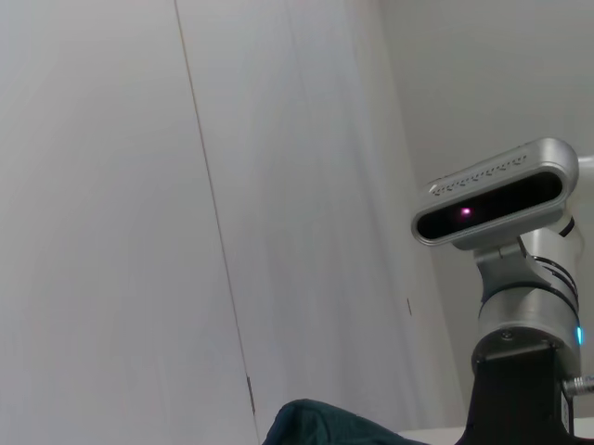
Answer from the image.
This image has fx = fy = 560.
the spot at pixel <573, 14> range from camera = 153.5 centimeters.
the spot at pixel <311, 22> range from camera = 114.4 centimeters.
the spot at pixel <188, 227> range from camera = 65.0 centimeters.
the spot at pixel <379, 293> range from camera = 120.1 centimeters.
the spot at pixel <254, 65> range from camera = 88.1 centimeters.
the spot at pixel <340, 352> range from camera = 95.8 centimeters.
